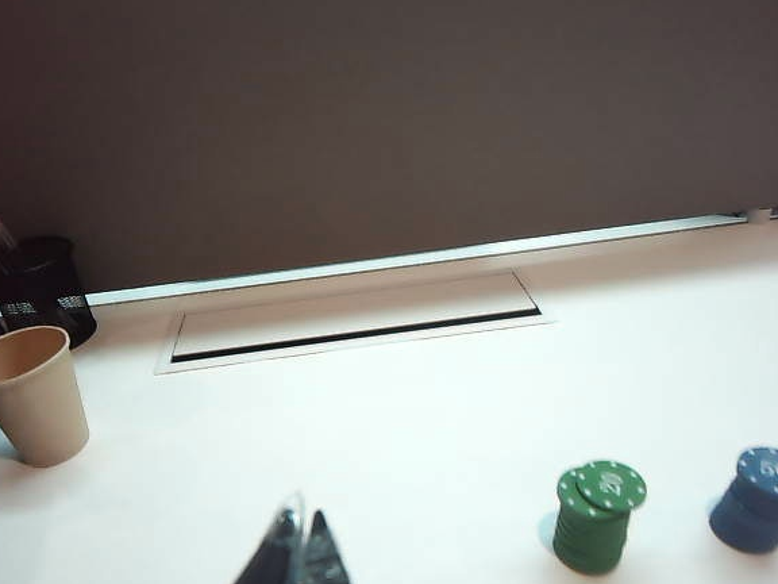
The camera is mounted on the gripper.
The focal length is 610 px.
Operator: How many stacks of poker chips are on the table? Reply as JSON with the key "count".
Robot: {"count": 2}
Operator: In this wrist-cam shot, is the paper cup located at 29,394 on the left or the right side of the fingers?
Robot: left
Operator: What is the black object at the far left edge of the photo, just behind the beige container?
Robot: It is a black mesh pen holder.
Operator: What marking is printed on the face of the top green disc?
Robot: The number 20
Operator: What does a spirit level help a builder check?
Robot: It shows whether a surface is perfectly horizontal or vertical.
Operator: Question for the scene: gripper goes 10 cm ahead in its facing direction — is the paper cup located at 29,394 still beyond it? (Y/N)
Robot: Y
